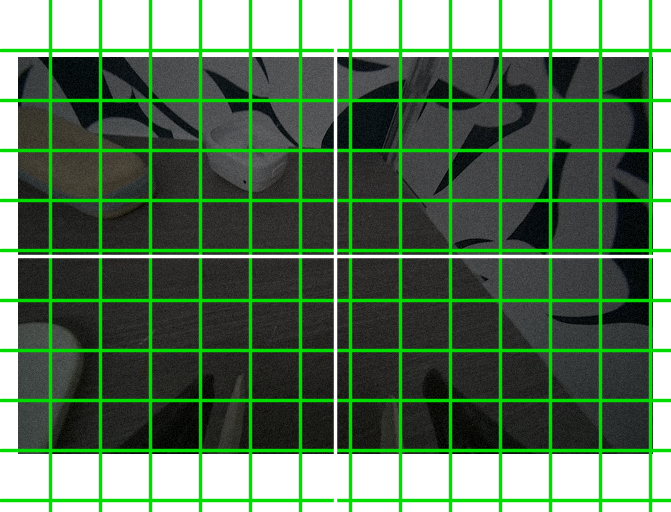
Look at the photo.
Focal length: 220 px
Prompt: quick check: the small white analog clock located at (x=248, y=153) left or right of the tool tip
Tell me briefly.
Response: Left.

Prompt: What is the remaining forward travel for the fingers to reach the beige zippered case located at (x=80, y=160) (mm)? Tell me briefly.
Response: Roughly 160 millimeters ahead of the tips.

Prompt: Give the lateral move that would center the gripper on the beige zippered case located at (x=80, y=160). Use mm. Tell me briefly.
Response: Something like 217 millimeters left.

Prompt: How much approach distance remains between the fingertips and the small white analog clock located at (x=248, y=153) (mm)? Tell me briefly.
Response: Around 244 millimeters to go.

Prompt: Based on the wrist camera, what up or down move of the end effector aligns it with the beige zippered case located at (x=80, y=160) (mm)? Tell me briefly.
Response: Approximately 72 millimeters up.

